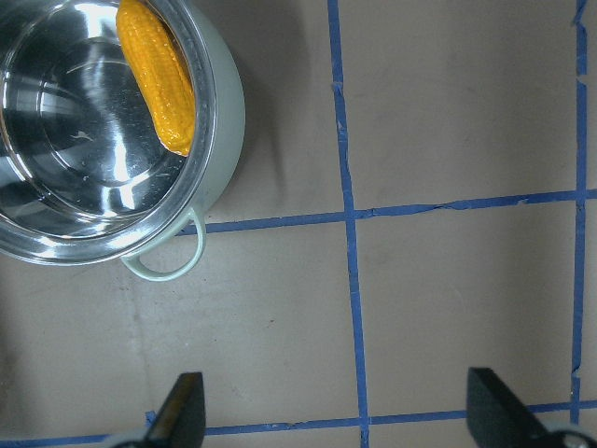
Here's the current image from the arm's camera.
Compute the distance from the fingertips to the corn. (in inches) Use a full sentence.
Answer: Right now, the corn is 11.5 inches from the gripper tips.
